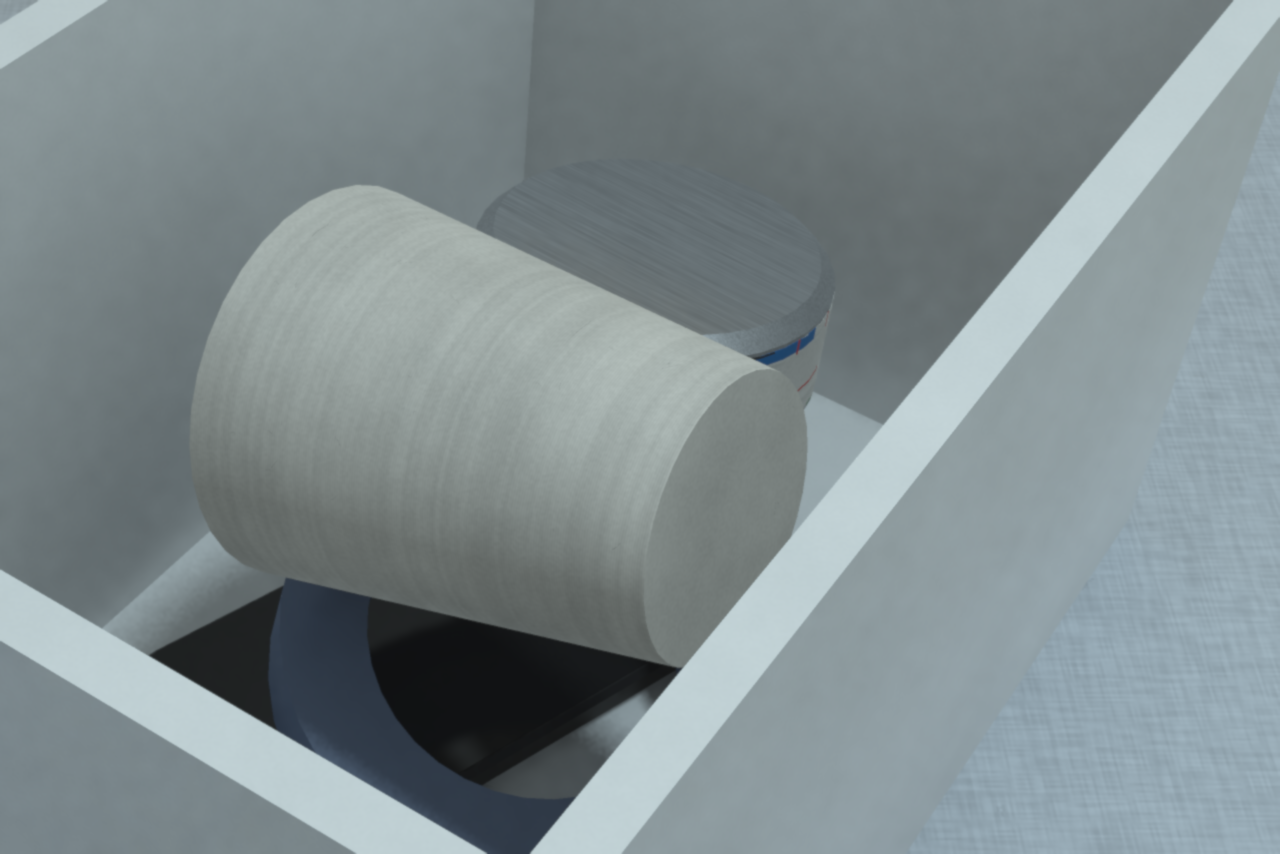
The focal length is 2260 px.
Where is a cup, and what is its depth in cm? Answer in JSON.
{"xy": [486, 435], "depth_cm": 41.4}
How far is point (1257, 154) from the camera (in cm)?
73.0
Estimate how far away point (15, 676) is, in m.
0.328
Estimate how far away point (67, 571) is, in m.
0.519
